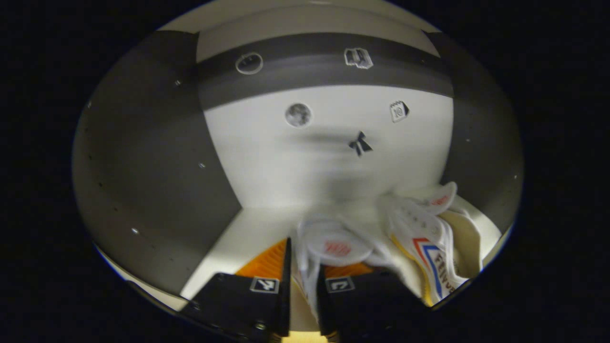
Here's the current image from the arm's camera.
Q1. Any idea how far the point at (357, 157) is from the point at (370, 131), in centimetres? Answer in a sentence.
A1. The point at (357, 157) and the point at (370, 131) sit about 5.3 centimetres from each other.

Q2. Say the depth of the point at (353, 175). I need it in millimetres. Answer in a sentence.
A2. The z-distance from the camera to the point at (353, 175) is 258 millimetres.

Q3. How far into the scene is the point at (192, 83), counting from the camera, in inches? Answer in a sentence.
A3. The z-distance from the camera to the point at (192, 83) is 5.9 inches.

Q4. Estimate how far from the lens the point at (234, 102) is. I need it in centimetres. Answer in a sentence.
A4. The point at (234, 102) has a depth from the camera of 18.8 centimetres.

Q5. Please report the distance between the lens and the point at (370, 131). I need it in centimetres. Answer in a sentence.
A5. The distance between the lens and the point at (370, 131) is 21.5 centimetres.

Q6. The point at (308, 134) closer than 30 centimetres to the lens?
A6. Yes

